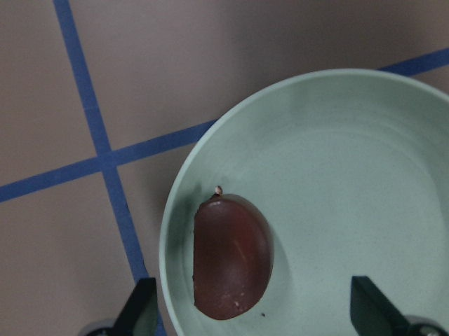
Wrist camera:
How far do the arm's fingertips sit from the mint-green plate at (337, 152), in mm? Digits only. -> 92
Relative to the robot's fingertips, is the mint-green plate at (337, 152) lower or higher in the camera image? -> higher
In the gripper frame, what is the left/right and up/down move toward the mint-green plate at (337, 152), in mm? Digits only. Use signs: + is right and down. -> (53, -64)
